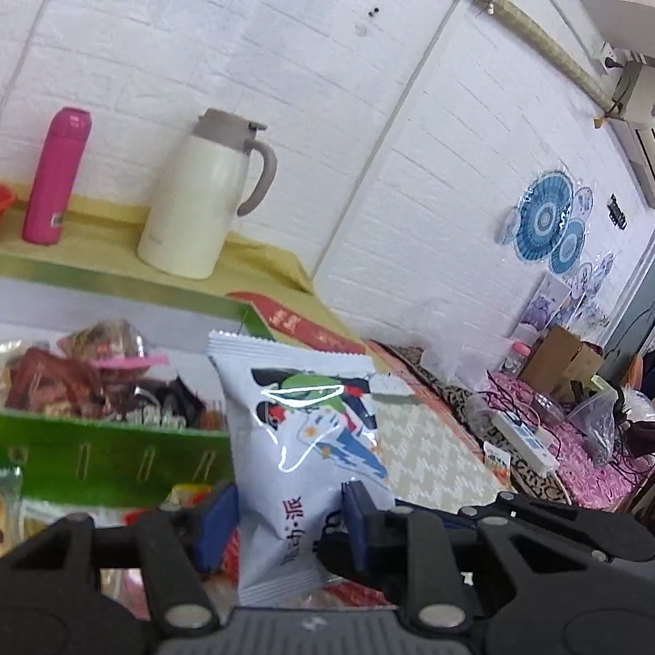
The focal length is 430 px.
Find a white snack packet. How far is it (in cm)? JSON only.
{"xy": [302, 422], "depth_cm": 15.1}
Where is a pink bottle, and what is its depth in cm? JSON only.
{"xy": [70, 126], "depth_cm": 42.9}
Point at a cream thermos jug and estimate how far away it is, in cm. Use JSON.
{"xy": [199, 189], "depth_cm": 55.7}
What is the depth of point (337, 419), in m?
0.158
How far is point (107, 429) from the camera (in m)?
0.201
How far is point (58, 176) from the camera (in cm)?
46.1
